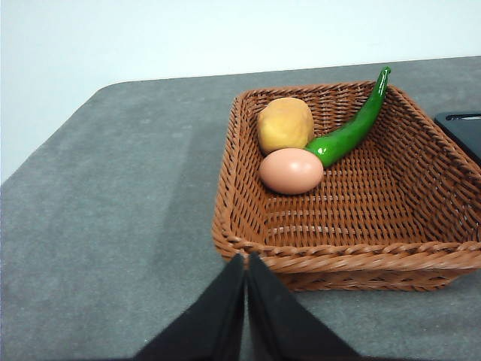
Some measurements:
- is the pale egg over 8.2 cm wide
- no
- Okay, the wicker basket versus the orange-yellow fruit: which one's closer to the camera?
- the wicker basket
- Tell me how far into the scene the pale egg sits, measured from the camera.
- 30.5 cm
- Checking: how far is the green chilli from my camera right now?
- 37.2 cm
